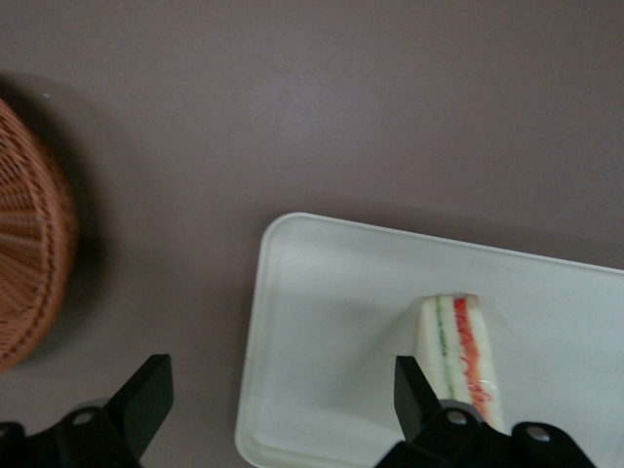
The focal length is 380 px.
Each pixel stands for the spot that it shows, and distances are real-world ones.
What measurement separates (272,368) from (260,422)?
63mm

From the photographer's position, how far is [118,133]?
1.093 feet

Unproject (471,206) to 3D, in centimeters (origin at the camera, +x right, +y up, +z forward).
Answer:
(13.4, 2.8, 32.2)

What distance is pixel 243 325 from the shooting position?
1.188 ft

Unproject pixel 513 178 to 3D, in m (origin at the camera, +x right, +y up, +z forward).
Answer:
(0.166, 0.050, 0.315)

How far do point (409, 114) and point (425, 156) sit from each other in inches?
1.45

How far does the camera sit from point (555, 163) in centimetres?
30.9

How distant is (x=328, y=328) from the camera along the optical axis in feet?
1.162

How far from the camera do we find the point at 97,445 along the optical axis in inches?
3.59

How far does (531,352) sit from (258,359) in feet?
0.833

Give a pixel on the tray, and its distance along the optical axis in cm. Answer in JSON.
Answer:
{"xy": [331, 322], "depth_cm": 35.3}

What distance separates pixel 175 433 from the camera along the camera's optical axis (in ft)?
1.291

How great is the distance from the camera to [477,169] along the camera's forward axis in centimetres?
31.5

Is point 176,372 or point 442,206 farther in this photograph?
point 176,372

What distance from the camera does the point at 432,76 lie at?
304 millimetres

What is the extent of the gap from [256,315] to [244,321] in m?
0.016

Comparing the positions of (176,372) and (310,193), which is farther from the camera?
(176,372)

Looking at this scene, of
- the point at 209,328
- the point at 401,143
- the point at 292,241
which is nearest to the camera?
the point at 401,143
